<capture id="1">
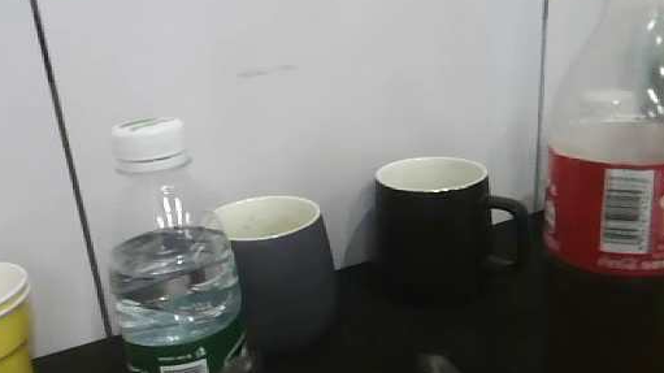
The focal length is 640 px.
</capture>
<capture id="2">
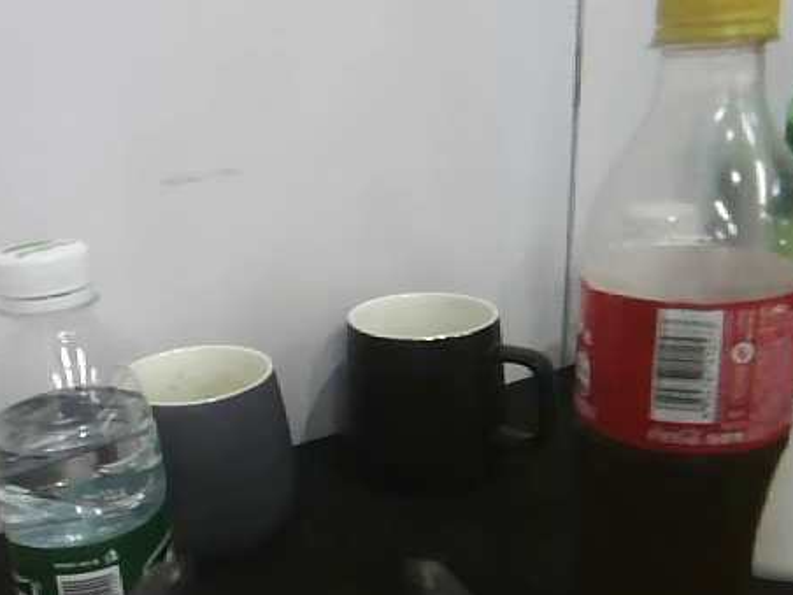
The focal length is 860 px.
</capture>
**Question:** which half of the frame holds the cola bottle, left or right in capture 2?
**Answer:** right

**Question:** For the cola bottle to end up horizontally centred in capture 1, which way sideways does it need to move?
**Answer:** left

